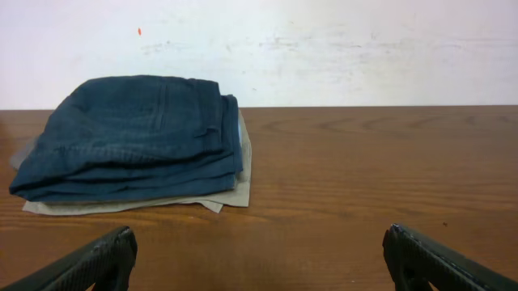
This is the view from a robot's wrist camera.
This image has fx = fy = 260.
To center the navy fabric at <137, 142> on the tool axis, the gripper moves 14.4 cm to the left and 6.0 cm down.
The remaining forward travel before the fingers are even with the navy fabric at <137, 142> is 20.7 cm.
